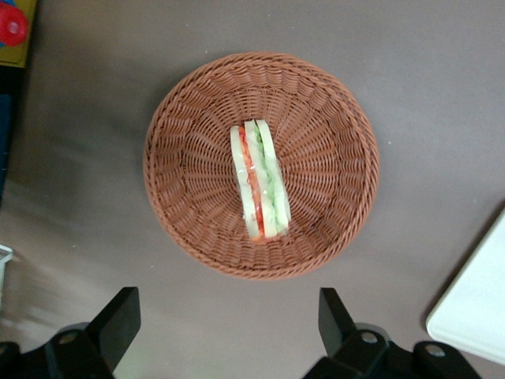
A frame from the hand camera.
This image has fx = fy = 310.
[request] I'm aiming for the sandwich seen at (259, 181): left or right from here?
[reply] That's right.
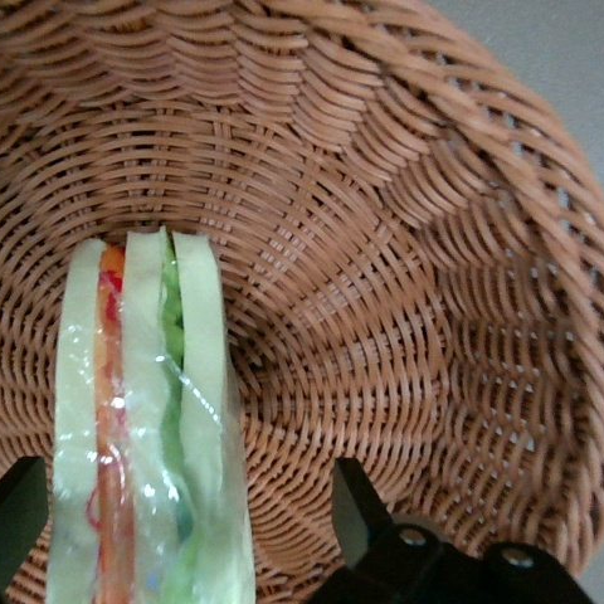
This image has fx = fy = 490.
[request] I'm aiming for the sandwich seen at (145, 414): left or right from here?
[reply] That's left.
